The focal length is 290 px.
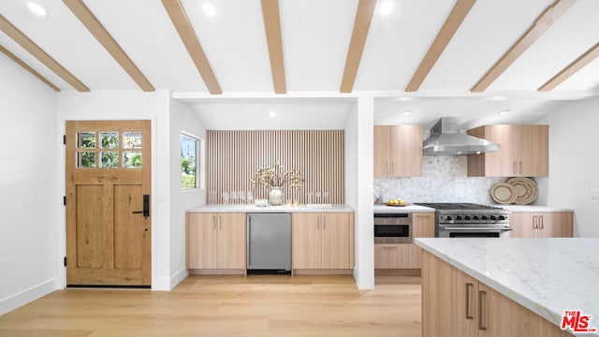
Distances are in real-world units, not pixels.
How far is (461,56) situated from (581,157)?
2449 millimetres

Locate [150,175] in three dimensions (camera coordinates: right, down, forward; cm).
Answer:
(-180, 8, 346)

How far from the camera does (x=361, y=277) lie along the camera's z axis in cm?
347

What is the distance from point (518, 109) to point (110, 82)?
5304mm

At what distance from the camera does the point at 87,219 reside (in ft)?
11.4

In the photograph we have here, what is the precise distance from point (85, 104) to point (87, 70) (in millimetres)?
525

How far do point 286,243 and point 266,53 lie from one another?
2.38 meters

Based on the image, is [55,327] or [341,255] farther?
[341,255]

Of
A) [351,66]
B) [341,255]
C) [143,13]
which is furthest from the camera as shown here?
[341,255]

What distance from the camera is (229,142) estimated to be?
4.70 metres

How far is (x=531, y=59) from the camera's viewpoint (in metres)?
2.94

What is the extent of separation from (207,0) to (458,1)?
6.66ft

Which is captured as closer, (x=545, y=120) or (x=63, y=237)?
(x=63, y=237)

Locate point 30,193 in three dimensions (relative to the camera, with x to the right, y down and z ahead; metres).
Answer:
(-2.92, 0.27, 3.12)

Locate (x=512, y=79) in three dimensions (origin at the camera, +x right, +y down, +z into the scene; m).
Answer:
(2.40, -1.01, 3.25)

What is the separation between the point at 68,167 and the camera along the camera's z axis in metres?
3.46

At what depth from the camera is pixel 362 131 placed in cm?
349

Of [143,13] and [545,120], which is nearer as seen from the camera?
[143,13]

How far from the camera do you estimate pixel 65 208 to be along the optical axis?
3.45m

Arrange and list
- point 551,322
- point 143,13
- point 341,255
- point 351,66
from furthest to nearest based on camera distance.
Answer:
point 341,255
point 351,66
point 143,13
point 551,322

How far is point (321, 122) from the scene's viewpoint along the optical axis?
443 centimetres

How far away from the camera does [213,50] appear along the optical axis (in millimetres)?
2865

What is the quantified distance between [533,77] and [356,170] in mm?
2204
